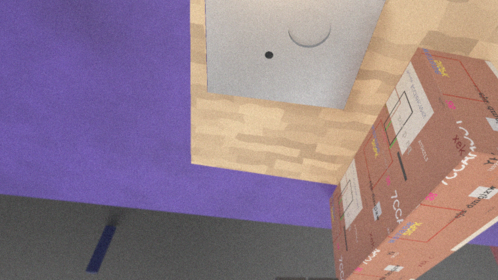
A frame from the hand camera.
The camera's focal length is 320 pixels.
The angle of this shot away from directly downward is 48 deg.
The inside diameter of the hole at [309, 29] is 2.9 centimetres.
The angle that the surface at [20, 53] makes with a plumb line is 90 deg.
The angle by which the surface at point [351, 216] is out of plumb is 0 deg.
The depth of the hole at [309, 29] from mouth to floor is 0.3 centimetres.
